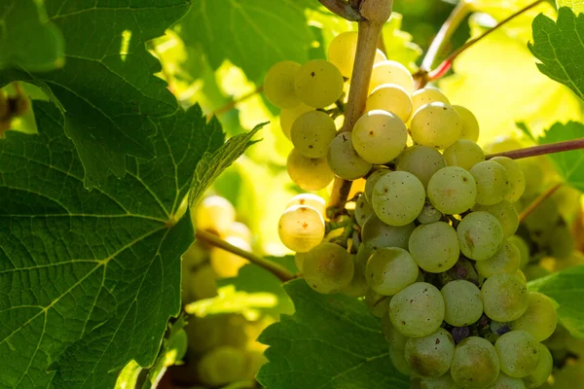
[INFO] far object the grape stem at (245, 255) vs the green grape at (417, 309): the grape stem
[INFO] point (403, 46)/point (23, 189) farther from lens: point (403, 46)
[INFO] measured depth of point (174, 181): 0.31 metres
